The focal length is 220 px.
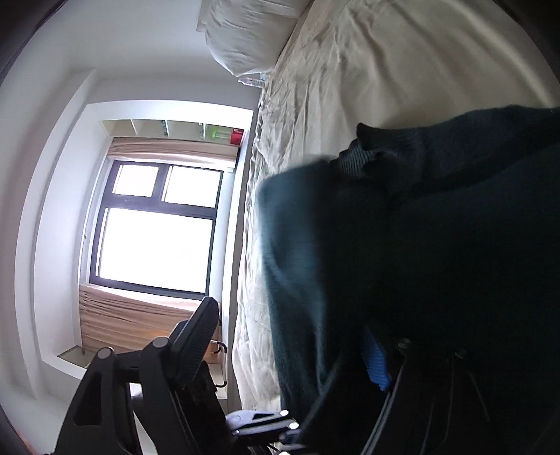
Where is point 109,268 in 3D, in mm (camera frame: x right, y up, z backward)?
(-2061, -322, -1974)

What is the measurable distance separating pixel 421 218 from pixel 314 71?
0.39 metres

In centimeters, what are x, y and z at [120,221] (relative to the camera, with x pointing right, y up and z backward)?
(-193.8, 25.5, -208.3)

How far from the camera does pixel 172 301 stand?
2.07 m

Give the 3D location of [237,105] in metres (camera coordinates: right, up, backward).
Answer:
(-0.408, 1.315, -1.732)

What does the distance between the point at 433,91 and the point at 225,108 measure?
2.13 metres

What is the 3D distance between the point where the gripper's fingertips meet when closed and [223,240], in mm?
2411

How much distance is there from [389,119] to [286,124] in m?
0.36

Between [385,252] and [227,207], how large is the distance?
2.52 meters

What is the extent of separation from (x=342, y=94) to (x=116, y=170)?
2.96 m

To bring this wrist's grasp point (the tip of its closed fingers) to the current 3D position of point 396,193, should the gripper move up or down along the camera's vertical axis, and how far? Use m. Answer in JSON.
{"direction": "up", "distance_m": 0.067}

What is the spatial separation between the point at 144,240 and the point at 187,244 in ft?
1.84

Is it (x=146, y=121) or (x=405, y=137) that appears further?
(x=146, y=121)

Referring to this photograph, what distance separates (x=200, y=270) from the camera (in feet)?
7.87

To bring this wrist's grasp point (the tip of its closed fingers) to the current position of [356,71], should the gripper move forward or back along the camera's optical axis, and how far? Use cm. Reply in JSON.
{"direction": "forward", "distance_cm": 5.7}

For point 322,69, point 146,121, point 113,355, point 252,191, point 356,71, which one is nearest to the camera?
point 113,355

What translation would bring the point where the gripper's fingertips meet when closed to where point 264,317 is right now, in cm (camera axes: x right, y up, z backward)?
(-2.9, -10.4, -25.5)

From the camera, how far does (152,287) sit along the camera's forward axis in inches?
84.60

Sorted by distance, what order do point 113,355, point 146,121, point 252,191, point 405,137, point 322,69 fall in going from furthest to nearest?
point 146,121
point 252,191
point 322,69
point 405,137
point 113,355

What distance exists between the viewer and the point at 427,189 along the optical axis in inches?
3.88

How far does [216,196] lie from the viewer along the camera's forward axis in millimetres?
2557

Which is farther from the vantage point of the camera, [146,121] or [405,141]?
[146,121]

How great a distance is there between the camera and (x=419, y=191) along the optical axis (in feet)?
0.34

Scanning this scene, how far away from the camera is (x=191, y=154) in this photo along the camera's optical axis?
7.391 feet

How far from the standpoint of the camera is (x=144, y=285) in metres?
2.12

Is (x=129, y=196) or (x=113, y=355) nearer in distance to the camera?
(x=113, y=355)

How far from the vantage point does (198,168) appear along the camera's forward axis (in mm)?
2512
